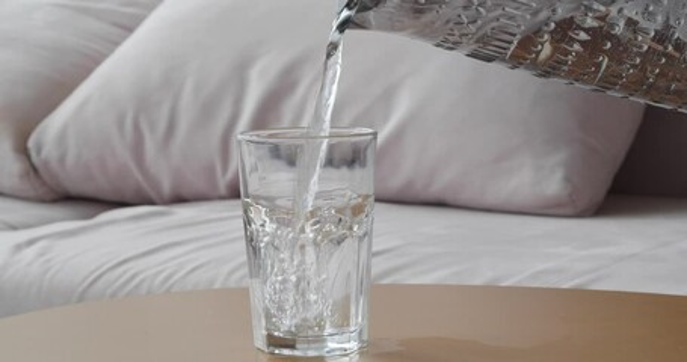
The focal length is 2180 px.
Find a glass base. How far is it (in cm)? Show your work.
Location: (313, 344)
Endpoints: (255, 346), (366, 343)
Span in the image = sqrt((366 - 255)^2 + (346 - 343)^2) = 111 px
Actual span: about 6.9 cm
Distance from the camera = focal length * actual span / span in the image = 2180 * 6.9 / 111 = 135.5 cm
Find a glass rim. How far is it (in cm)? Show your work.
Location: (304, 134)
Endpoints: (237, 136), (376, 131)
Span in the image = sqrt((376 - 237)^2 + (136 - 131)^2) = 139 px
Actual span: about 8.8 cm
Distance from the camera = focal length * actual span / span in the image = 2180 * 8.8 / 139 = 138.0 cm
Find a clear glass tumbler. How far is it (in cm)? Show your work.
Location: (308, 237)
Endpoints: (302, 128), (311, 355)
Span in the image = sqrt((311 - 302)^2 + (355 - 128)^2) = 227 px
Actual span: about 14.1 cm
Distance from the camera = focal length * actual span / span in the image = 2180 * 14.1 / 227 = 135.4 cm
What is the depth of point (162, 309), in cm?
148.5
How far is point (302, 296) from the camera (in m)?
1.354
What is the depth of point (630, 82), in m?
1.341
